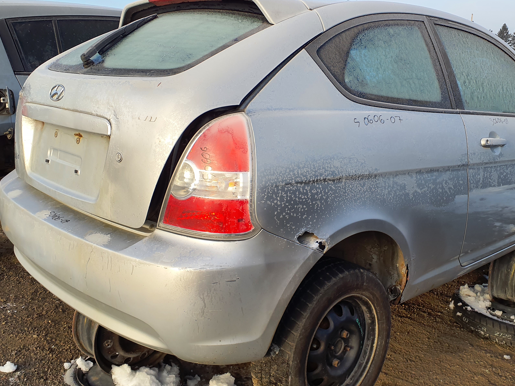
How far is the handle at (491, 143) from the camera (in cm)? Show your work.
Opposite edges: (480, 142), (506, 142)
Actual size: about 11.5 cm
Size in pixels = 506 - 480 = 26 px
Focal length: about 490 px
Distance = focal length * actual size / size in pixels = 490 * 11.5 / 26 = 216.7 cm
